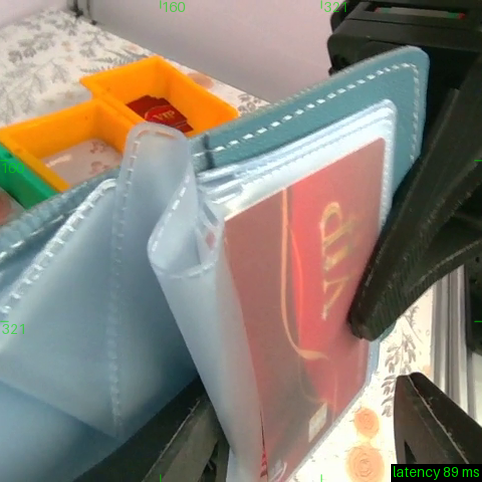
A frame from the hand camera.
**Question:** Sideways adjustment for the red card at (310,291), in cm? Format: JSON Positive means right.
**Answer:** {"right_cm": -0.1}

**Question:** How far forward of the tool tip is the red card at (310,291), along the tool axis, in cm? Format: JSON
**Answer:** {"estimate_cm": 1.0}

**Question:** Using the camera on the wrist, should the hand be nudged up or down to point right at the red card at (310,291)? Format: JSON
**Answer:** {"estimate": "up"}

